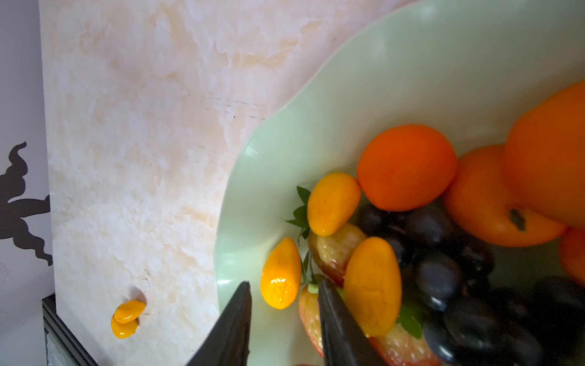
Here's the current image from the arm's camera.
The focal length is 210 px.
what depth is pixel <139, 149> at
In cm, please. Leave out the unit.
24.2
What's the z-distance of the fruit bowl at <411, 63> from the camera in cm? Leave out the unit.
7.5
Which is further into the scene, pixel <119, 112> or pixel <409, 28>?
pixel <119, 112>
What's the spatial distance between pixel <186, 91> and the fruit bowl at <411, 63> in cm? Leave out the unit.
19.1
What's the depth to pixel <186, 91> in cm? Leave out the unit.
19.8
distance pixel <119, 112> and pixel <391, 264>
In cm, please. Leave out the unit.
31.4
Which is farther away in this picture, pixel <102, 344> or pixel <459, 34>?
pixel <102, 344>
